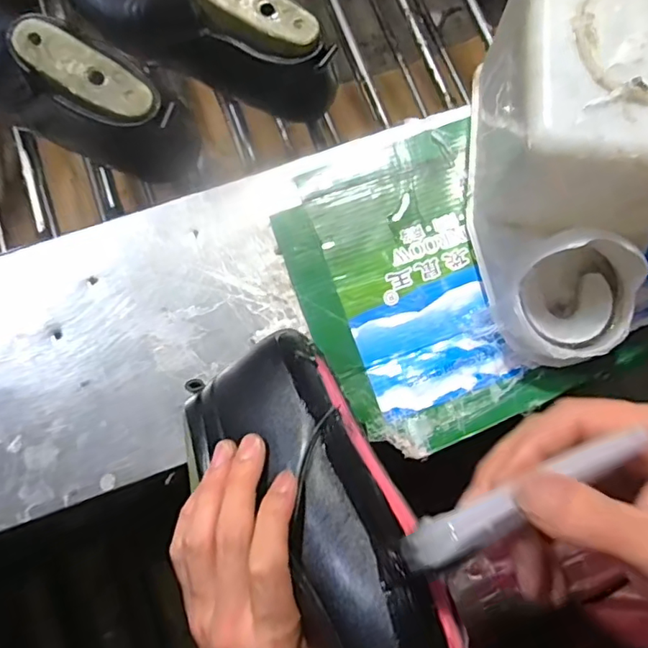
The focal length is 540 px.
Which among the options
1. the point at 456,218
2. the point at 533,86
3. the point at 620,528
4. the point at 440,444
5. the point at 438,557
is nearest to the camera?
the point at 620,528

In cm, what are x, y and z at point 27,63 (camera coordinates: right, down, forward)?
(-21.8, -19.5, 42.0)

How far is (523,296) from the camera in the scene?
37.7 centimetres

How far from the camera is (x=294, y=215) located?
44.9 centimetres

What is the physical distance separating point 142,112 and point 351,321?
0.225 meters

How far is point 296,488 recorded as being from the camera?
1.017 feet

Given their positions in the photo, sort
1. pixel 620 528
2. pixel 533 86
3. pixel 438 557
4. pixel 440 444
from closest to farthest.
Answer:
pixel 620 528 → pixel 438 557 → pixel 533 86 → pixel 440 444

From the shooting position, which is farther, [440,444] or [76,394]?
[76,394]

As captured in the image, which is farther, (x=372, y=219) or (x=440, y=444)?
(x=372, y=219)

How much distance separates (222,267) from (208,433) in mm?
145

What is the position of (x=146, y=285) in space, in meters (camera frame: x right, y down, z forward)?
(-0.144, -0.034, 0.465)

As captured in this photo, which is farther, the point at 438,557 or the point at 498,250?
the point at 498,250

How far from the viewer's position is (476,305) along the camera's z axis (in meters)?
0.426

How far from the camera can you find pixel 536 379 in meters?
0.413

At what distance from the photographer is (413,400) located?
0.420 meters

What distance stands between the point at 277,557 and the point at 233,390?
0.396ft

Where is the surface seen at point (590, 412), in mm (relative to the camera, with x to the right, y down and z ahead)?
(118, 39, 231)

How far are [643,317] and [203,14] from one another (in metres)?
0.431

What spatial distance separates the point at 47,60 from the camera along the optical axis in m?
0.419

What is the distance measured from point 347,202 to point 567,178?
0.620 feet

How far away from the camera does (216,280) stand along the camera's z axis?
45.7 centimetres

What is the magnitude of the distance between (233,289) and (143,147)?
0.538 feet

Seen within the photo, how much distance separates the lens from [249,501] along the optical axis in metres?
0.314
